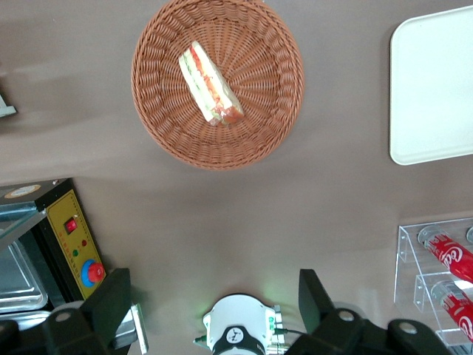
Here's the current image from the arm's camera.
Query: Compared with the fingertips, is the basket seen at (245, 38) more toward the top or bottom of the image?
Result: Top
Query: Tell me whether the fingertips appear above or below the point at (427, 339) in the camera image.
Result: Above
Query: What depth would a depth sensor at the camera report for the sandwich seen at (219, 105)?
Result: 16.8 inches
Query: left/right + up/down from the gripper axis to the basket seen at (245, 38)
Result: Right 1.1 inches; up 9.5 inches
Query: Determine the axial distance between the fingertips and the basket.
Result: 14.8 inches
